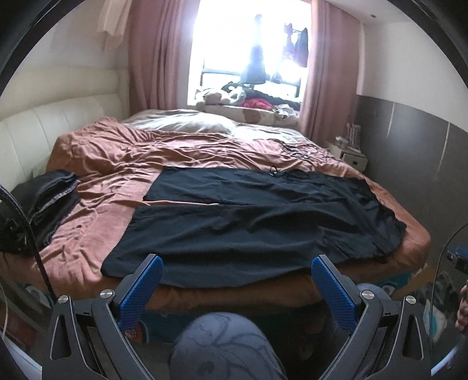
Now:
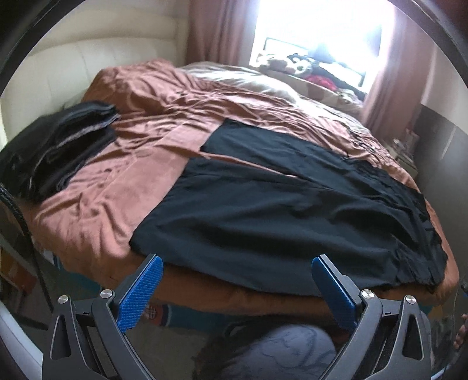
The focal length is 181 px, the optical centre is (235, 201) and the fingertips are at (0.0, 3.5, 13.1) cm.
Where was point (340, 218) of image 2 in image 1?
[259, 226]
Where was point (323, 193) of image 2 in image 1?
[240, 211]
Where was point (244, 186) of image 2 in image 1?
[174, 220]
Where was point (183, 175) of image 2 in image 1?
[132, 221]
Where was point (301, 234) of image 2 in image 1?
[219, 245]
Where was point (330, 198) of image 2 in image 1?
[247, 213]
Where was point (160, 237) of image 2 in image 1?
[120, 264]
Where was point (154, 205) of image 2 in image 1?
[114, 245]
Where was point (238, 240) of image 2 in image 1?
[170, 258]
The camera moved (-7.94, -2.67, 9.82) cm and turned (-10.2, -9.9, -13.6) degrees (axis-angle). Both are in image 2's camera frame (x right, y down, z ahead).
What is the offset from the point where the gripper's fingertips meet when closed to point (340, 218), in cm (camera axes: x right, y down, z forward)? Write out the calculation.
In image 1: (259, 226)
Lens distortion: too large to triangulate
Depth by eye ~ 28.0 cm
Right of the camera ~ 18.6 cm
Down from the camera ~ 2.9 cm
Offset = (right, down, depth) - fingertips = (18.6, 2.9, 28.0) - (0.0, 3.5, 13.1) = (18.6, -0.6, 14.9) cm
Would closing now pinch that exact spot? no
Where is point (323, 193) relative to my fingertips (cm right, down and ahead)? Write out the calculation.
In image 1: (240, 211)
Lens distortion: too large to triangulate
Depth by eye ~ 30.8 cm
Right of the camera ~ 16.3 cm
Down from the camera ~ -1.5 cm
Offset = (right, down, depth) - fingertips = (16.3, -1.5, 30.8) - (0.0, 3.5, 13.1) = (16.3, -5.0, 17.7) cm
Would closing now pinch that exact spot? no
